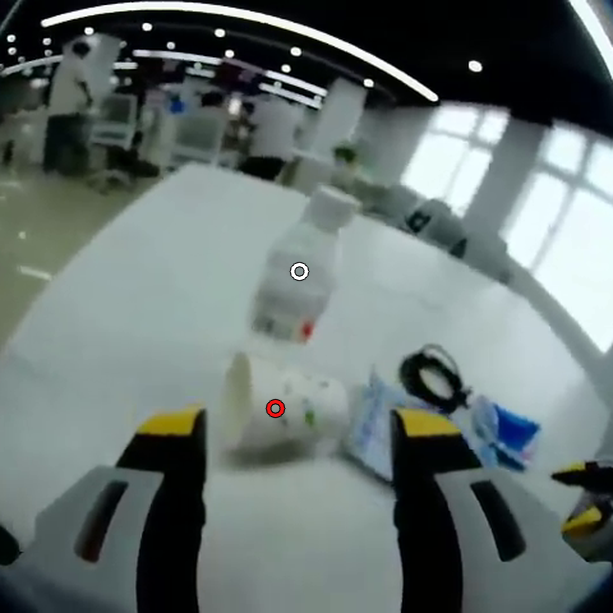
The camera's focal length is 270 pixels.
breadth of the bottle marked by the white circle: 47 mm.
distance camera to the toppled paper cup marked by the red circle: 163 mm.
